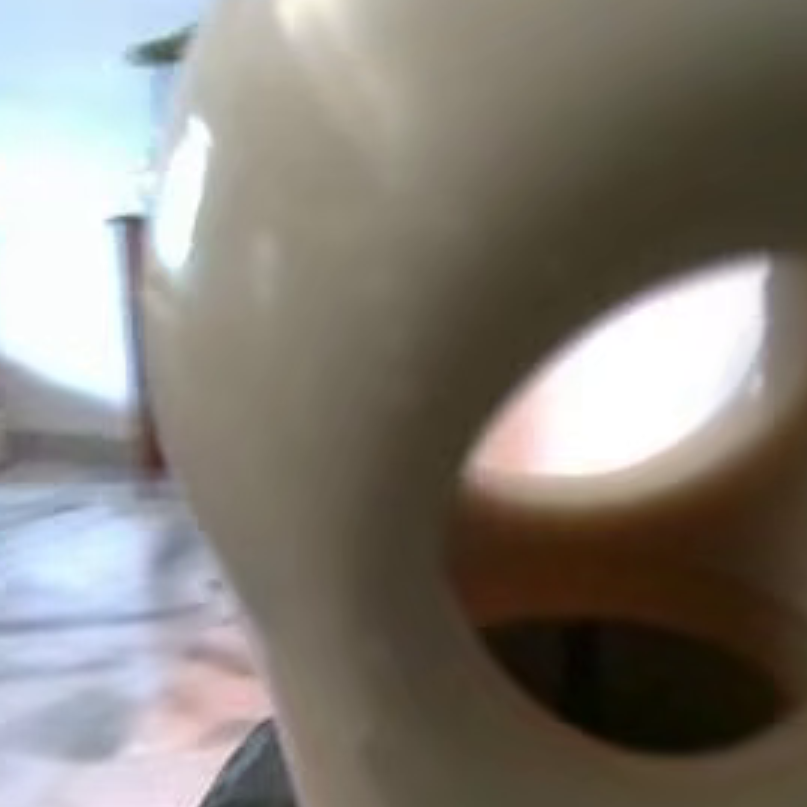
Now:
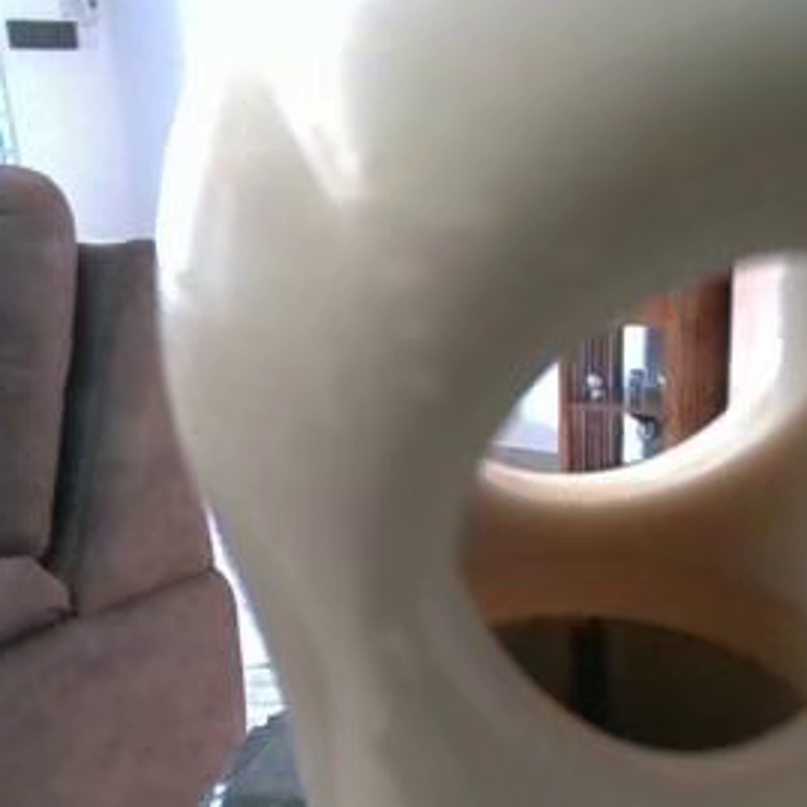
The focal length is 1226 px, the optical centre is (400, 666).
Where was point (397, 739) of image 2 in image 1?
moved
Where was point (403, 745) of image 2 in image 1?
moved
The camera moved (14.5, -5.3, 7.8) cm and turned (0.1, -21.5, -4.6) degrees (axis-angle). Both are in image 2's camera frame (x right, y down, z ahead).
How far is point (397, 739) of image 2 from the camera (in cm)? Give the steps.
In image 1: it moved, so can't triangulate
Depth ≈ 6.2 cm
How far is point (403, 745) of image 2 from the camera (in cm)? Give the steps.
In image 1: it moved, so can't triangulate
Depth ≈ 6.2 cm
